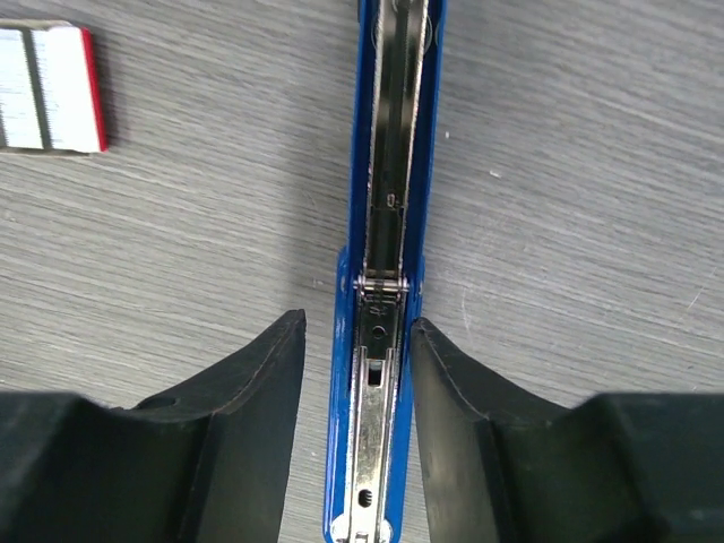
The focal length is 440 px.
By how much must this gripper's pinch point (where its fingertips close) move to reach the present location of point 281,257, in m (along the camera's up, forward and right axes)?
(0.023, 0.018, -0.028)

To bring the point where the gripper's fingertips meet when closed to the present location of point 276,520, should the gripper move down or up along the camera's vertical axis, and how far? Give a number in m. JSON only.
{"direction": "down", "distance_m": 0.043}

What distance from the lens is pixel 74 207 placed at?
164 millimetres

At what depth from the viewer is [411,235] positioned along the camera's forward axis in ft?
0.45

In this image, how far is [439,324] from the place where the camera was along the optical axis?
0.17m

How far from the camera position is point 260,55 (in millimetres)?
144

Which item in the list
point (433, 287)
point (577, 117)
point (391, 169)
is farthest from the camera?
point (433, 287)

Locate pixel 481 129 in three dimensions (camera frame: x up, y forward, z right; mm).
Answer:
(48, 149, 40)

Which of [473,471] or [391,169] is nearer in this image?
[473,471]

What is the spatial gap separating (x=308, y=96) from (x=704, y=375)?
0.613 feet

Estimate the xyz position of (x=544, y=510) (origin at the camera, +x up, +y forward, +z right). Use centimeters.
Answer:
(-2.6, 4.8, 2.0)

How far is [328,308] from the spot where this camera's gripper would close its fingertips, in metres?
0.03

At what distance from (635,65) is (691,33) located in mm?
18

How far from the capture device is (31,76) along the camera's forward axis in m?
0.14

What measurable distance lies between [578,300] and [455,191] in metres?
0.06

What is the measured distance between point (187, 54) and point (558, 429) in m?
0.15

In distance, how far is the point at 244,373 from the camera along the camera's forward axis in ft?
0.30

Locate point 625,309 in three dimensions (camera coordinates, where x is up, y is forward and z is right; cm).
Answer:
(-1.5, 16.8, 10.0)

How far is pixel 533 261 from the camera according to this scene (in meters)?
0.16

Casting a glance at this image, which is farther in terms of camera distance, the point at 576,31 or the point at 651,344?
the point at 651,344

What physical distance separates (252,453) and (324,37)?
4.89 inches

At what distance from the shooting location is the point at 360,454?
0.15 m

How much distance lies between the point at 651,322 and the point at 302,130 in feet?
0.49

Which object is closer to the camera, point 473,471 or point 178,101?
point 473,471

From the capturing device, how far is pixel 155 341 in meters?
0.18

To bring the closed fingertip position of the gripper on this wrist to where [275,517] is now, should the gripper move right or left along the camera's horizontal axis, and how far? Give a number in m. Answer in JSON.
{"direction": "left", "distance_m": 0.019}

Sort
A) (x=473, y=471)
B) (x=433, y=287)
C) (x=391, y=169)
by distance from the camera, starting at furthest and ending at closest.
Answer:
(x=433, y=287) > (x=391, y=169) > (x=473, y=471)
